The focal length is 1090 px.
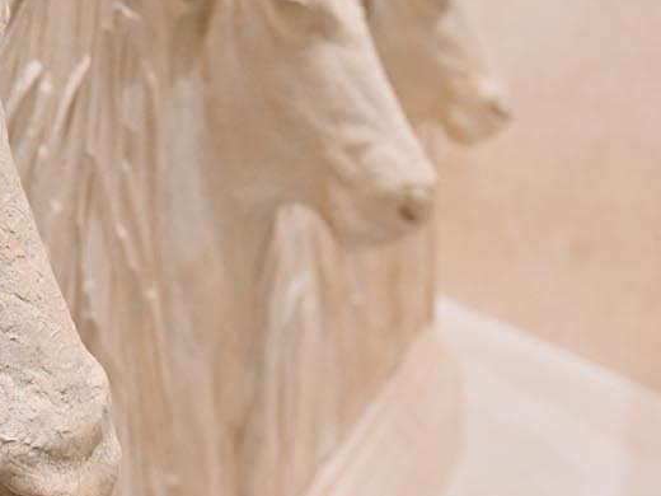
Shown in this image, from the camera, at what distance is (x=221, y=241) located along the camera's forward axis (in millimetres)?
1494

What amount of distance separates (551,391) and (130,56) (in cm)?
242

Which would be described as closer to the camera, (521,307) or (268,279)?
(268,279)

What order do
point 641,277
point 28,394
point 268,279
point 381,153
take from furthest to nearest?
point 641,277 → point 268,279 → point 381,153 → point 28,394

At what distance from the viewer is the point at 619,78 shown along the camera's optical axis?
3617 mm

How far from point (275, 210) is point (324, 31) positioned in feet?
0.97

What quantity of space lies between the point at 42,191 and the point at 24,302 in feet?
1.55

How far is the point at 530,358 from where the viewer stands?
3.66 meters

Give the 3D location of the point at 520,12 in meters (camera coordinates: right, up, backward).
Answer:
(0.61, 0.79, -3.72)

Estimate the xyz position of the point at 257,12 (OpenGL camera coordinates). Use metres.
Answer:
(-0.09, 0.30, -1.36)

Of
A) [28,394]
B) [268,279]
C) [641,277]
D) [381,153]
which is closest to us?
[28,394]

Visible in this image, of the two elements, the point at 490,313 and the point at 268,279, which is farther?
the point at 490,313

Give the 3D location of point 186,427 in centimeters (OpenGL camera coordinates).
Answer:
(-19, -23, -144)

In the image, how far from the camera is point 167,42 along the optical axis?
1320mm

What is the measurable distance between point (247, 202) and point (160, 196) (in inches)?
6.7

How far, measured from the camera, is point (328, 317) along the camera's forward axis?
2.05m

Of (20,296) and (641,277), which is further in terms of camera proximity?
(641,277)

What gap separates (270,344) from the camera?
1.71m

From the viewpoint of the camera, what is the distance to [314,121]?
137 centimetres

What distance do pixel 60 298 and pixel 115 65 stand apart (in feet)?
2.05

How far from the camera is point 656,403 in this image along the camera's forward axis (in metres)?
3.61

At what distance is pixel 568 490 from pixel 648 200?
119cm

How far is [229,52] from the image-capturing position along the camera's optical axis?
1.39 metres
